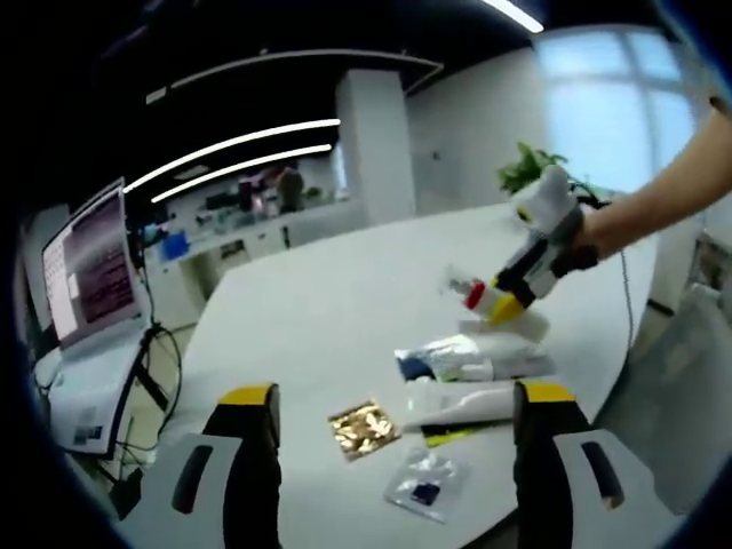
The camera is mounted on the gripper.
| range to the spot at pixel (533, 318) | 28.5 centimeters |
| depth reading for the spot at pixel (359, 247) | 91.5 centimeters |
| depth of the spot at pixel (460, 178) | 284.3 centimeters |
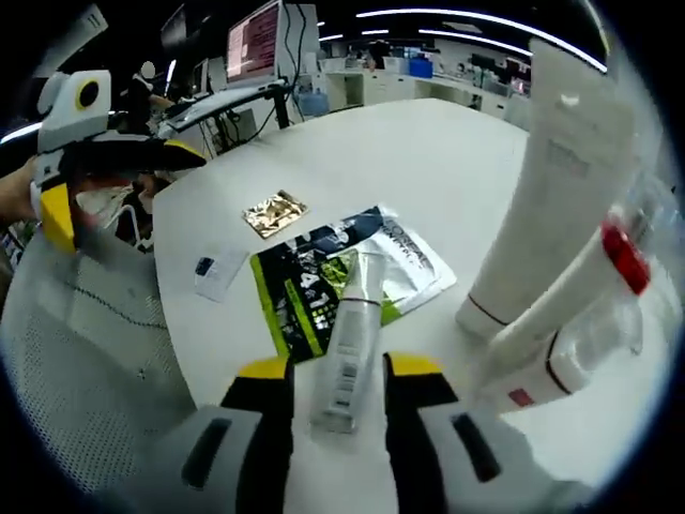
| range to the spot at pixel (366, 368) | 11.3 centimeters |
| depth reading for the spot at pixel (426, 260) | 19.3 centimeters |
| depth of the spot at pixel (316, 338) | 15.4 centimeters |
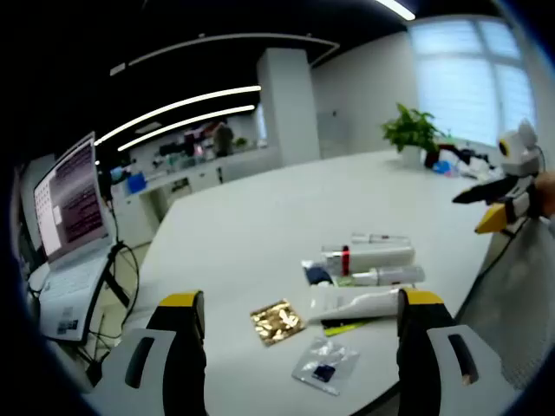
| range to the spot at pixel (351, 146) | 294.9 centimeters |
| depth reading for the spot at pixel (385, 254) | 27.6 centimeters |
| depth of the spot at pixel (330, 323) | 21.6 centimeters |
